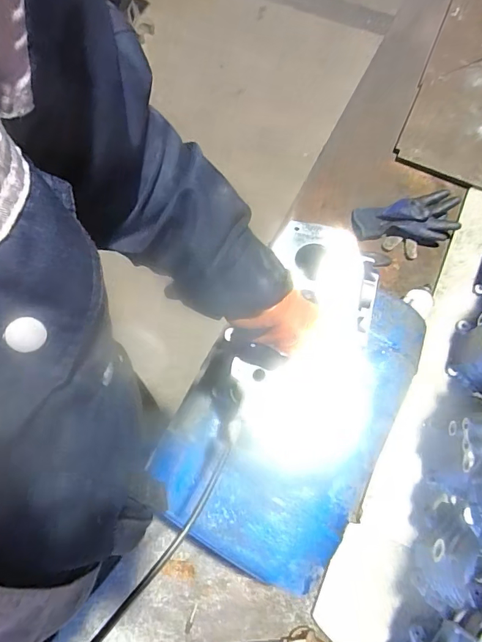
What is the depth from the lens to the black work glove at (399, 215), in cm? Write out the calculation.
Edges: (352, 225), (460, 201)
Real size parallel to the image plane ~ 24.5 cm
Size in pixels = sqrt((460 - 352)**2 + (225 - 201)**2) = 111 px
Focal length ~ 430 px
Distance = focal length * real size / size in pixels = 430 * 24.5 / 111 = 94.9 cm
